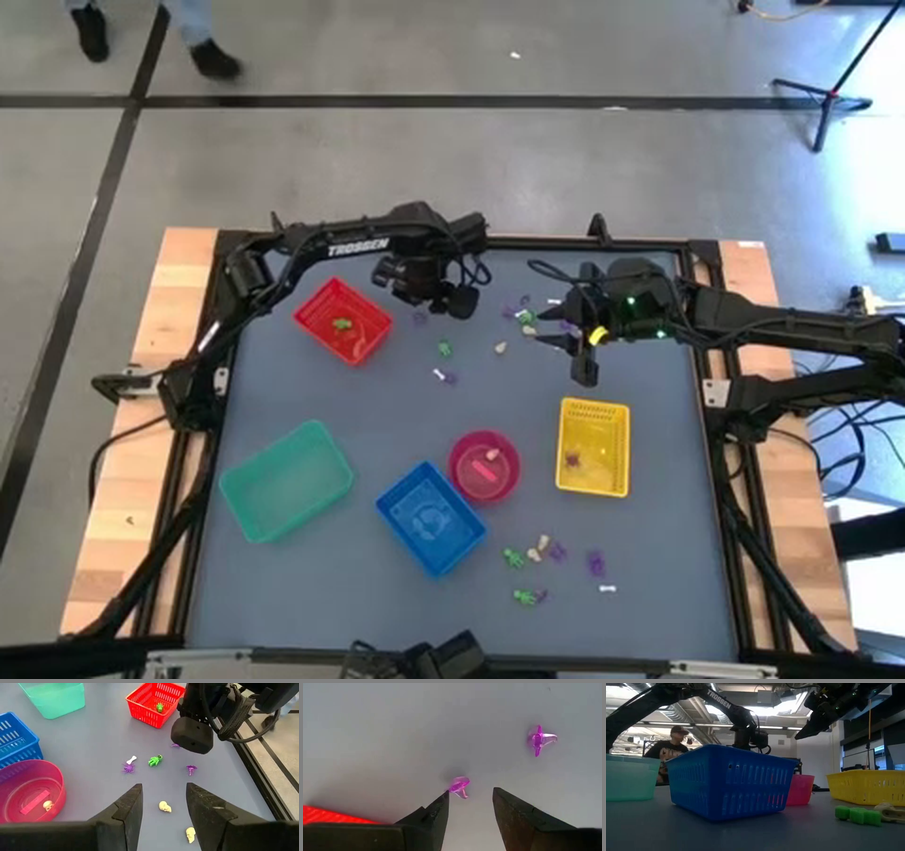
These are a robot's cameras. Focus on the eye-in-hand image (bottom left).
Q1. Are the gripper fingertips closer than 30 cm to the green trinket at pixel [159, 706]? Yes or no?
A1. no

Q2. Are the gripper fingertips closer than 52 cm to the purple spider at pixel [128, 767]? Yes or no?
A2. yes

